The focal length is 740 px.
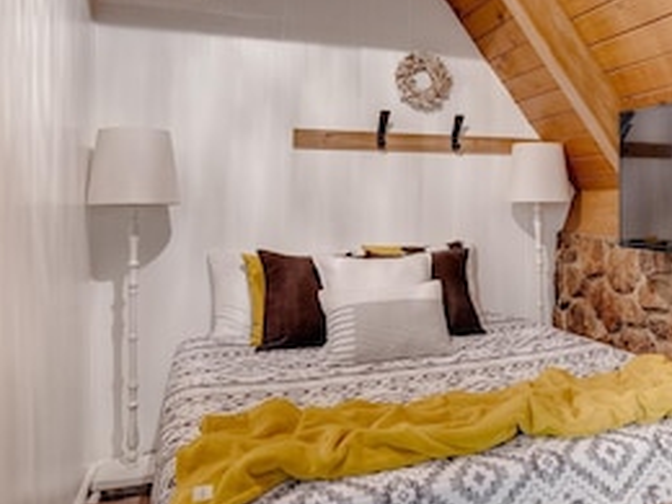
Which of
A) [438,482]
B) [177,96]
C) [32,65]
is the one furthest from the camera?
[177,96]

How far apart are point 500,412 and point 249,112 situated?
2.29 meters

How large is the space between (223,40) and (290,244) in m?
1.02

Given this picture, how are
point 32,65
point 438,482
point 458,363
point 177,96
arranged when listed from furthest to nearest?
point 177,96, point 458,363, point 32,65, point 438,482

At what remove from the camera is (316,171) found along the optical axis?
12.5 feet

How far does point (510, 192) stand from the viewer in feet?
12.5

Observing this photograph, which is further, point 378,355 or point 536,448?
point 378,355

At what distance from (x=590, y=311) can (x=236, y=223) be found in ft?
6.07

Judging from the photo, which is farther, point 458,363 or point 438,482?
point 458,363

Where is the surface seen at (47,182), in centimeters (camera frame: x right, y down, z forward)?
(-86, -23, 263)

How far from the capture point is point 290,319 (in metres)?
3.28

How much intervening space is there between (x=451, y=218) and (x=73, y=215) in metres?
1.77

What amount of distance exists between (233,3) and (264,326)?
5.12 feet

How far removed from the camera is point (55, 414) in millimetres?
2841

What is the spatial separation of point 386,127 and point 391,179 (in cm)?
27

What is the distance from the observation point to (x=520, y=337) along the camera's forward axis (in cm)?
329

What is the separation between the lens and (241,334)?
136 inches

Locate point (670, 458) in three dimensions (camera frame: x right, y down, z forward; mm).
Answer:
(884, 558, 1863)

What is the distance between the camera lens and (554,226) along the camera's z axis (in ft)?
13.7

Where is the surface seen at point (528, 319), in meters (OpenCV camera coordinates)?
(1.05, 0.37, 3.97)

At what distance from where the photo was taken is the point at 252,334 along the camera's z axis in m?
3.39

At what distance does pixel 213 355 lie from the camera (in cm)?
318
